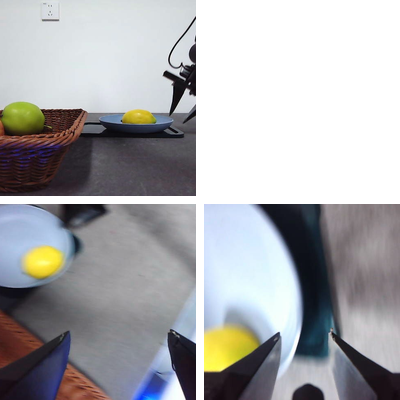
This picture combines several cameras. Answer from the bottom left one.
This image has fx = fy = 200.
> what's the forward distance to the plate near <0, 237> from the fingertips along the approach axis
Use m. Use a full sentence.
Along the tool axis, the plate near <0, 237> sits beyond the tool tip by 0.346 m.
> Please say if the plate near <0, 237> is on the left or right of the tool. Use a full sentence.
For alignment with the plate near <0, 237>, the direction of travel is left.
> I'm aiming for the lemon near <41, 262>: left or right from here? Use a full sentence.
Aligning the TCP with the lemon near <41, 262> requires a shift to the left.
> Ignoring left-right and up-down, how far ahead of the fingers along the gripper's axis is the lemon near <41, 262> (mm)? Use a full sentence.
The approach-axis offset between the TCP and the lemon near <41, 262> is 269 mm.
